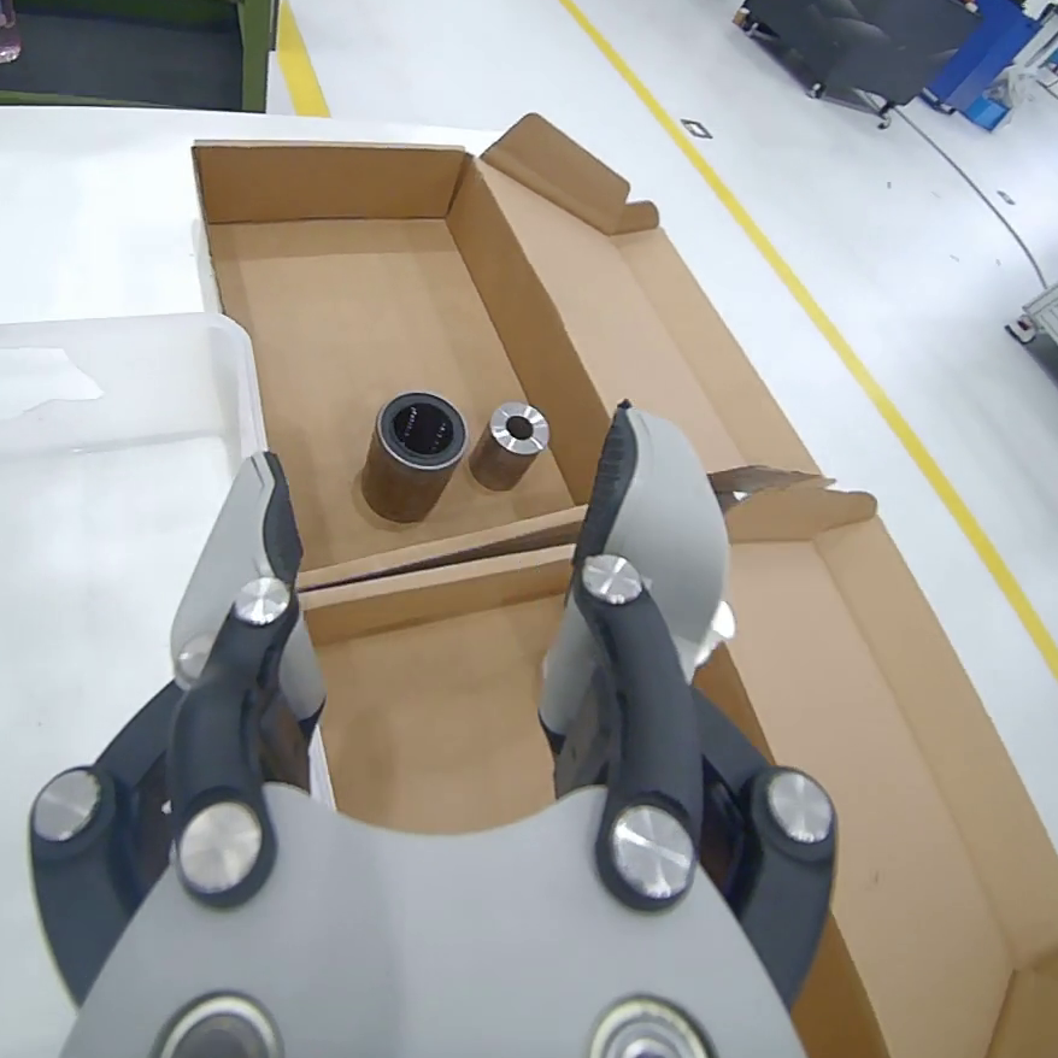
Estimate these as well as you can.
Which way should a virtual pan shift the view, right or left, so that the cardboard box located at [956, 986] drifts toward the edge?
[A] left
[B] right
[A] left

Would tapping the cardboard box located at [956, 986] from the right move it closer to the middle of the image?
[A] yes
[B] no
[A] yes

